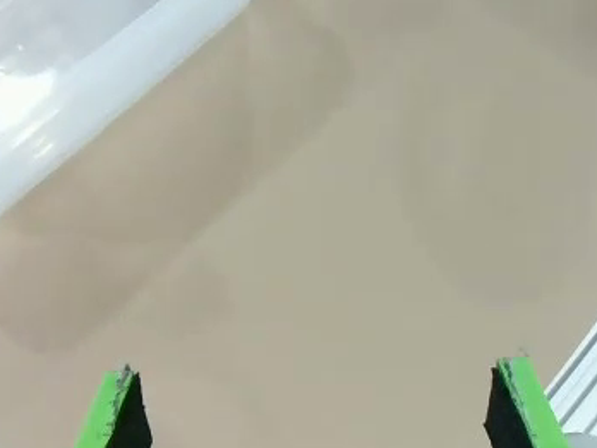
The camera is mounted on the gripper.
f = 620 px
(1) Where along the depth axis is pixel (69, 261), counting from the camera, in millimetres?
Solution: Approx. 425 millimetres.
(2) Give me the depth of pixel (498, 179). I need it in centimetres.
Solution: Approx. 47.1 centimetres.
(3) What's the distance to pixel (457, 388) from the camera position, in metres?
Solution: Approx. 0.427 metres.
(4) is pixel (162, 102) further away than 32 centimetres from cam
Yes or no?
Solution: Yes.
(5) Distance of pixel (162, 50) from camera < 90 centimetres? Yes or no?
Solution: Yes.
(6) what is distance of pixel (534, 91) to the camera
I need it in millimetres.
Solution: Approx. 495 millimetres.
